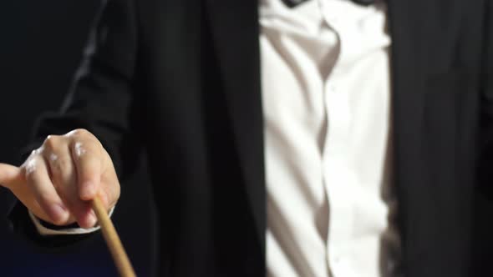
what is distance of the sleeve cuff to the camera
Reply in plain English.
Seen from the camera, the sleeve cuff lies at a depth of 91.1 cm.
